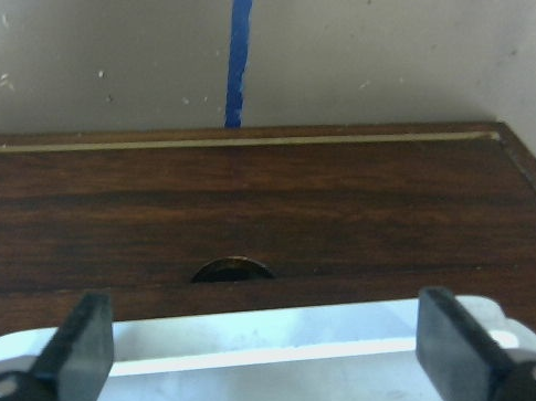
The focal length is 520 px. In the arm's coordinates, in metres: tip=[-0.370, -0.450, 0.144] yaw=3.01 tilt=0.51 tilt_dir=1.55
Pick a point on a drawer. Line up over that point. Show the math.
Drawer: pixel (217, 213)
Spot straight below the gripper: (231, 53)
Error right in the image ≈ -0.013 m
Error up in the image ≈ -0.050 m
Image right, in the arm's axes = (cos(yaw), sin(yaw)) = (cos(3.01), sin(3.01)) = (-0.991, 0.131)
Image up, in the arm's axes = (-sin(yaw), cos(yaw)) = (-0.131, -0.991)
Move = error right × image right + error up × image up = -0.013 × (-0.991, 0.131) + (-0.050) × (-0.131, -0.991) = (0.019, 0.048) m
New position = tip + move = (-0.370, -0.450) + (0.019, 0.048) = (-0.351, -0.402) m
Distance to move = √(0.019² + 0.048²) = 0.052 m
Already lined up (within 0.02 m)? 0.052 ≥ 0.02, so no
